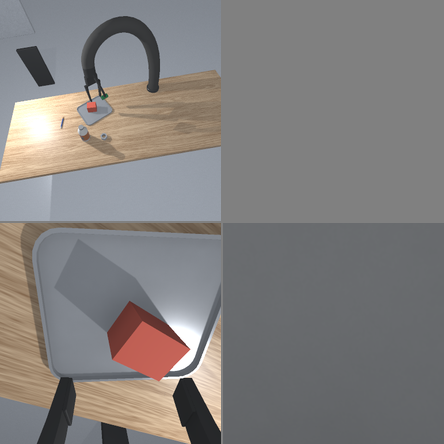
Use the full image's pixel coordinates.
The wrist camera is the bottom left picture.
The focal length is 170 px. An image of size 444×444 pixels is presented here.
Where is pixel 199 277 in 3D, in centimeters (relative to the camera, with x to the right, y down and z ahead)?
(9.9, -6.2, 19.4)

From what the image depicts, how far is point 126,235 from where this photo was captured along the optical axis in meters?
0.159

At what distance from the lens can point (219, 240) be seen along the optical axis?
0.582 feet

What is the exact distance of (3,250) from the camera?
0.162 metres

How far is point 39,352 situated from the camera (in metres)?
0.221

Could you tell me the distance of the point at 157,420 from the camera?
0.322 m

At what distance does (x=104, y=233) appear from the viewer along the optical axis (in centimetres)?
15.6

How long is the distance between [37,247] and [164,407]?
0.992ft

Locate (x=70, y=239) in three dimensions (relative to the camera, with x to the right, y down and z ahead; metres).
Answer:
(-0.037, -0.089, 0.161)

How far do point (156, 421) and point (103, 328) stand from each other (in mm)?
224

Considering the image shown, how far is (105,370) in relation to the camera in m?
0.245

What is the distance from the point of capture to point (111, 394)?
0.274 m

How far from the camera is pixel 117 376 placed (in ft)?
0.819

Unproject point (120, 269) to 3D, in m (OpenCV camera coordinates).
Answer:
(0.010, -0.066, 0.180)

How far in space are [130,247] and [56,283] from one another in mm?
83

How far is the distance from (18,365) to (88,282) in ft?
0.484
